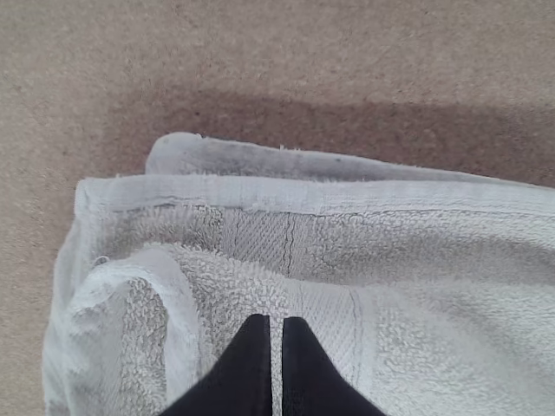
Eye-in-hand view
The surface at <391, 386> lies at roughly 16 cm from the camera.
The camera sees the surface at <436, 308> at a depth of 17 cm.
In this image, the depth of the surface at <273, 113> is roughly 17 cm.
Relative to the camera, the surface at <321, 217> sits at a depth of 17 cm.
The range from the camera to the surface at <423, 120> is 17 cm.
